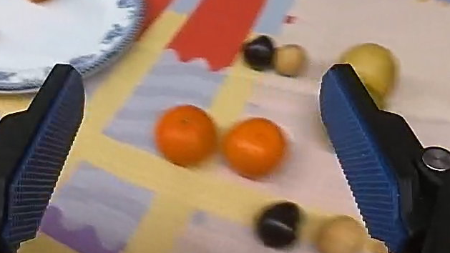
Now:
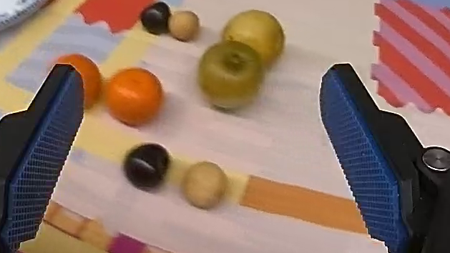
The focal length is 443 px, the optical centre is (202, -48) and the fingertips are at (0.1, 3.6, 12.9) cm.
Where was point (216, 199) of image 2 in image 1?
[353, 252]
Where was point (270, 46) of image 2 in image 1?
[388, 82]
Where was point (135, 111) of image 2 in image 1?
[258, 163]
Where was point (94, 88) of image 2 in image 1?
[206, 140]
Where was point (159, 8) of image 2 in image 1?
[262, 43]
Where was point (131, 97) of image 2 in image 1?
[253, 149]
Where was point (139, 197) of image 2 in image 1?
out of view
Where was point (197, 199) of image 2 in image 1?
out of view
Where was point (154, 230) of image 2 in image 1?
out of view
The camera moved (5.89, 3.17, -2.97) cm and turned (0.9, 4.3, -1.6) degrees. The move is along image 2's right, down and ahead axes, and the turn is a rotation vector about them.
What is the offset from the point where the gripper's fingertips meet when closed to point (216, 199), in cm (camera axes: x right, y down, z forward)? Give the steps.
In image 1: (353, 252)
Lens distortion: too large to triangulate
Estimated depth ~ 23.3 cm
Right of the camera ~ 0.8 cm
Down from the camera ~ 14.7 cm
Offset = (right, down, depth) - fingertips = (0.8, 14.7, 23.3) - (0.1, 3.6, 12.9) = (0.7, 11.1, 10.4) cm
Would closing now pinch that exact spot? no
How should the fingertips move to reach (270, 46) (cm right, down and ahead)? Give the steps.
In image 1: (388, 82)
Lens distortion: too large to triangulate
Estimated depth ~ 33.3 cm
Right of the camera ~ 5.3 cm
Down from the camera ~ 7.3 cm
Offset = (right, down, depth) - fingertips = (5.3, 7.3, 33.3) - (0.1, 3.6, 12.9) = (5.2, 3.7, 20.4) cm
Would closing now pinch that exact spot? no
